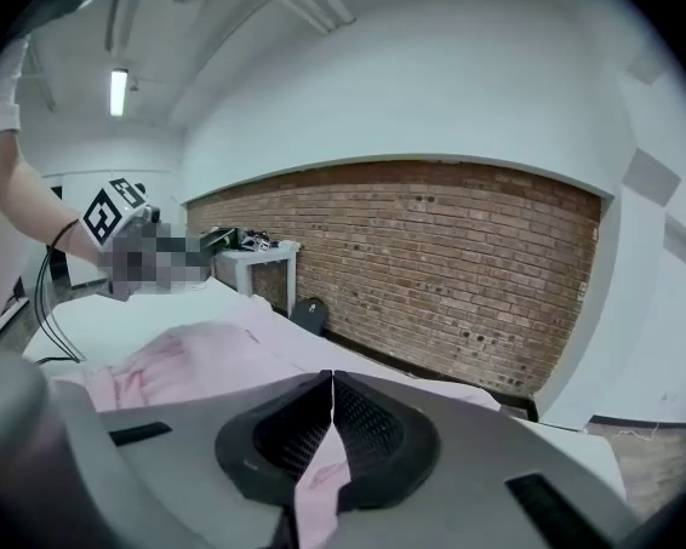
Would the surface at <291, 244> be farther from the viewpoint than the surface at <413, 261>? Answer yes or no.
Yes
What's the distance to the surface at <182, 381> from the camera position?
About 0.17 m
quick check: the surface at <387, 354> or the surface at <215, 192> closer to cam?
The surface at <387, 354>
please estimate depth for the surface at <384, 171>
About 1.10 m
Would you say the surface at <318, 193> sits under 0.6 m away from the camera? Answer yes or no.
No
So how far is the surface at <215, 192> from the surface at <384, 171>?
About 2.38 m
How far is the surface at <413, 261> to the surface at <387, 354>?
About 0.72 m
